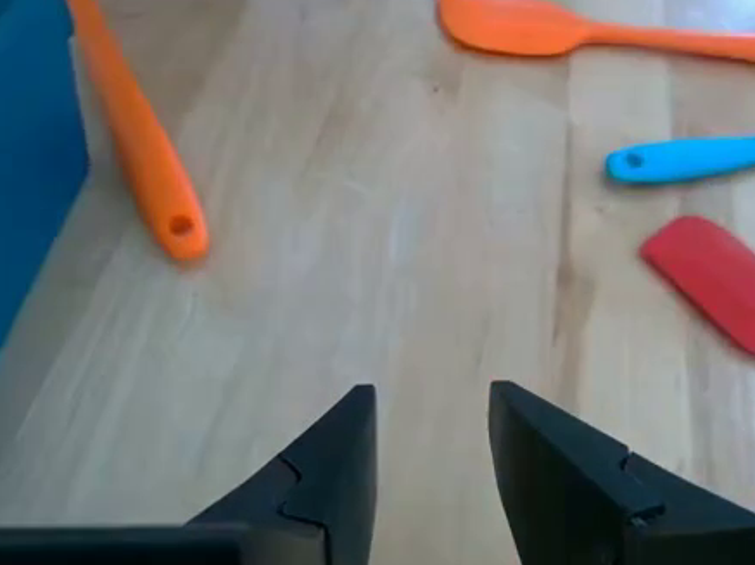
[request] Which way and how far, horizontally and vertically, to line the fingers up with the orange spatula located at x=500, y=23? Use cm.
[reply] right 4.4, up 8.8
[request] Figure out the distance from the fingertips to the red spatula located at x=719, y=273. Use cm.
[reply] 14.9
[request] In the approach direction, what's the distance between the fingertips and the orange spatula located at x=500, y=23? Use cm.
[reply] 17.7
